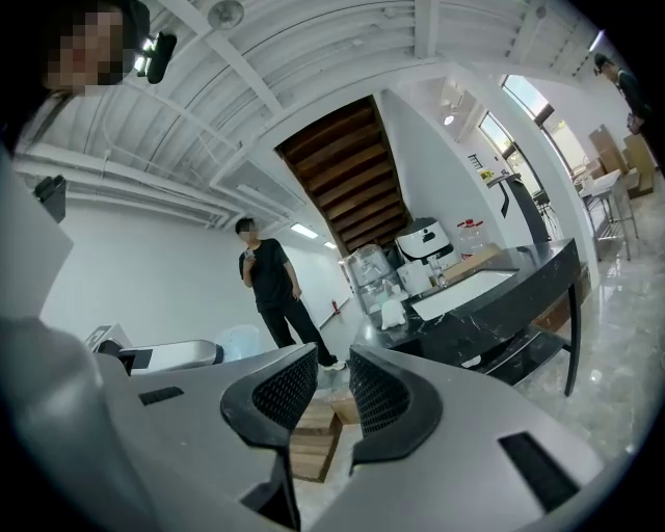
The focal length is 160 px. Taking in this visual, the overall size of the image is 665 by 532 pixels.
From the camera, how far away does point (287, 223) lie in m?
2.984

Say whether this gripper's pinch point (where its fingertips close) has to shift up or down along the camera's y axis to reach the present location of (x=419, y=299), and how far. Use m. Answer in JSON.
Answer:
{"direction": "down", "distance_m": 0.111}

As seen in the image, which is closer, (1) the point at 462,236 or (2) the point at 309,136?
(1) the point at 462,236

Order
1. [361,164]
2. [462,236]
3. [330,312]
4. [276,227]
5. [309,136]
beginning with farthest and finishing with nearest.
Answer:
1. [330,312]
2. [276,227]
3. [361,164]
4. [309,136]
5. [462,236]

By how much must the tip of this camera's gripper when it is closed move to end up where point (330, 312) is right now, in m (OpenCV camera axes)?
(-0.079, 1.199, 4.244)

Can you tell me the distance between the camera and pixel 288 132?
125.3cm

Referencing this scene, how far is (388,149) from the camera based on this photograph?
1670mm

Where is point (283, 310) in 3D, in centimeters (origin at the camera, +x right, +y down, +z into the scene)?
(-46.2, 38.2, 136.3)

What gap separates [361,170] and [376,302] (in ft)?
5.776

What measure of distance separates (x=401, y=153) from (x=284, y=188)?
1664mm

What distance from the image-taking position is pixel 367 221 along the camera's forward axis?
8.694 ft

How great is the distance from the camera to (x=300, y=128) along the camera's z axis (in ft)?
4.139

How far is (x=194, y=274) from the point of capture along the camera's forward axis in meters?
1.453

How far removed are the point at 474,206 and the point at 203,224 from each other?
119.58 inches

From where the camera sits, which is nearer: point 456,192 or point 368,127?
point 456,192

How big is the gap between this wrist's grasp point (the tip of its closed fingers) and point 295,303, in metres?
1.343

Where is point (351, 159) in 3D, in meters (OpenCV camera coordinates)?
(0.231, -1.416, 1.796)

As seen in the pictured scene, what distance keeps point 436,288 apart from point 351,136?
191.4 centimetres

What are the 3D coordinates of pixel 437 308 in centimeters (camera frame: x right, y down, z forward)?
(40.3, 15.5, 53.5)

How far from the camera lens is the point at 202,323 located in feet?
4.392

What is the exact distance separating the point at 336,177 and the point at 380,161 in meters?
0.683

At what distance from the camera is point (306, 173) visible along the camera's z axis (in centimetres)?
179.7

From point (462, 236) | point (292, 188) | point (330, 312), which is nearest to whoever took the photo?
point (462, 236)

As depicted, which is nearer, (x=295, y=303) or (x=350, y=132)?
(x=295, y=303)

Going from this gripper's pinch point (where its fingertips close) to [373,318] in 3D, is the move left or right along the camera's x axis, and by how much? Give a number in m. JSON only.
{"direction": "right", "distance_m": 0.220}

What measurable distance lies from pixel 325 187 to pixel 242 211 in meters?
1.212

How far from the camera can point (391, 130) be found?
1.495 meters
